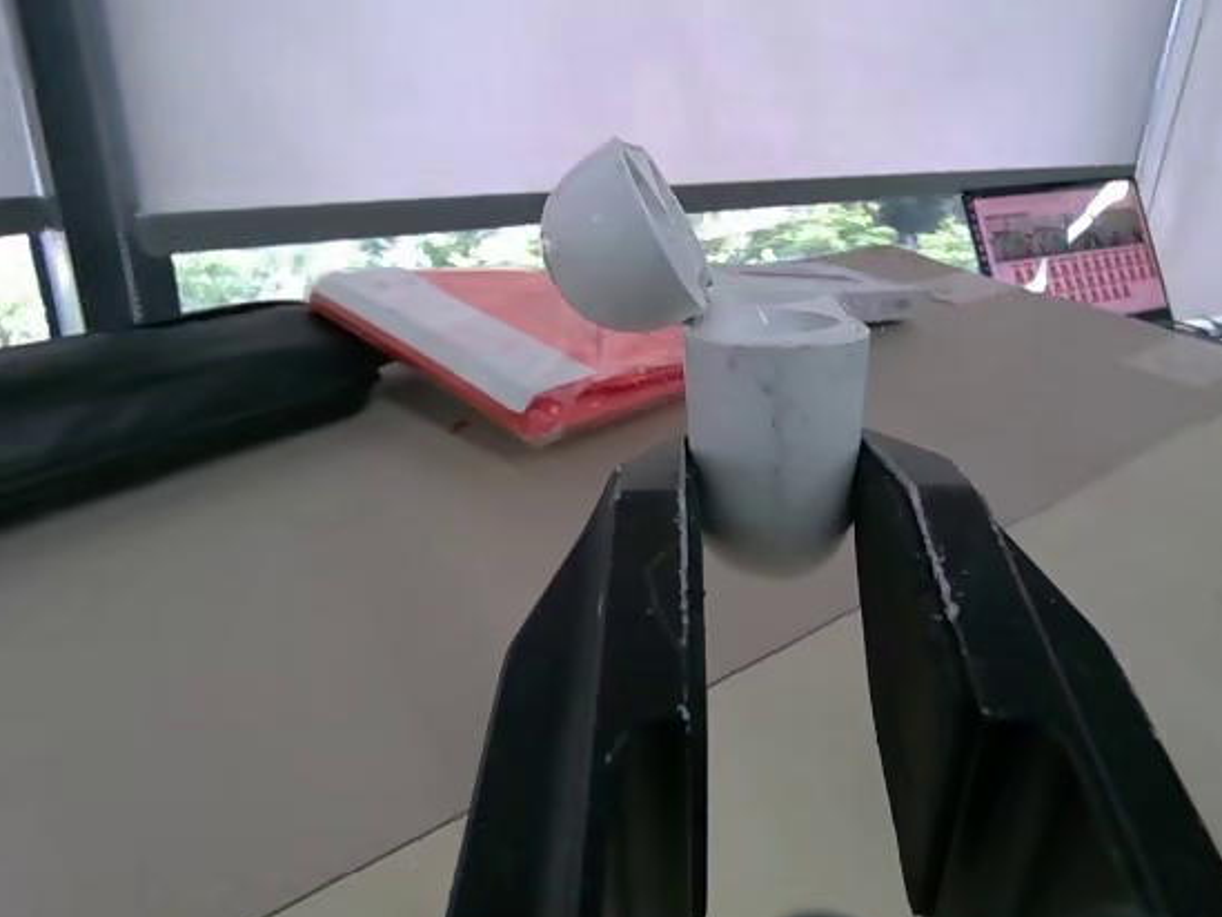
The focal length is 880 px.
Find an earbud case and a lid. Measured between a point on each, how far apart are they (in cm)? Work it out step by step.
Earbud case: at (771, 412), depth ≈ 8.9 cm
Lid: at (619, 239), depth ≈ 9.2 cm
Gap across the image ≈ 2.4 cm
Depth gap = 9.2 - 8.9 = 0.3 cm
Total distance = √(gap across the image² + depth gap²) = √(2.4² + 0.3²) = 2.4 cm
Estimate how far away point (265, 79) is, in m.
0.61
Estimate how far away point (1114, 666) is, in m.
0.07
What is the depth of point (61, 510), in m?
0.33
